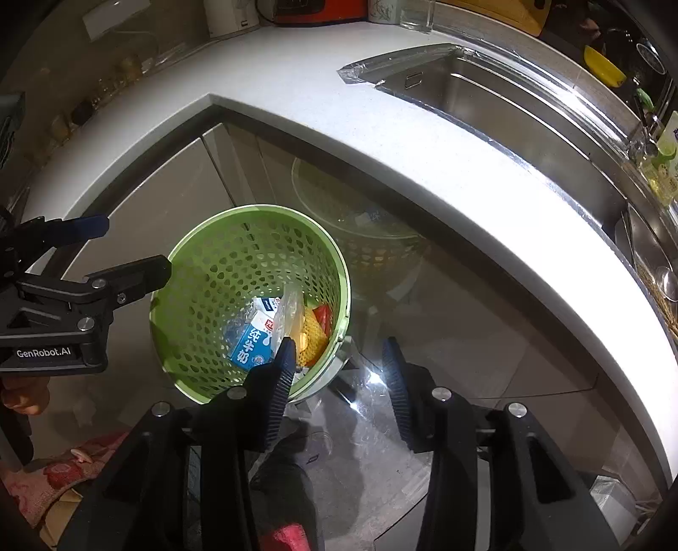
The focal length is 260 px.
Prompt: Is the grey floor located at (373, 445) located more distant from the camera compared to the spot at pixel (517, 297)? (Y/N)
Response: Y

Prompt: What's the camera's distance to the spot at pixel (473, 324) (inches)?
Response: 8.9 inches

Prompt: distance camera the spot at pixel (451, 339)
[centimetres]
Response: 28.0 centimetres

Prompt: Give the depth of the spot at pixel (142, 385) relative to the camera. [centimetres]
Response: 43.2 centimetres

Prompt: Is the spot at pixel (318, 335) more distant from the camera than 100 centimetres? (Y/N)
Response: N

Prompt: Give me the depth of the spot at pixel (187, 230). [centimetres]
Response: 36.0 centimetres

